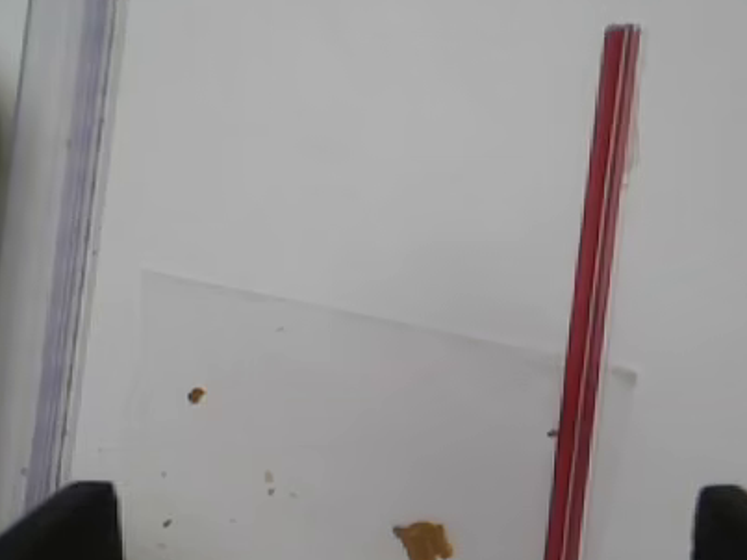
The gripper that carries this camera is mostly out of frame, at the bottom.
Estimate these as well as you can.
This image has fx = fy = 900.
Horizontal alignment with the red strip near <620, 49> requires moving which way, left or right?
That's right.

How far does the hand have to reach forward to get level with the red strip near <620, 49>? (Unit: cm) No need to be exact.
Approximately 19 centimetres.

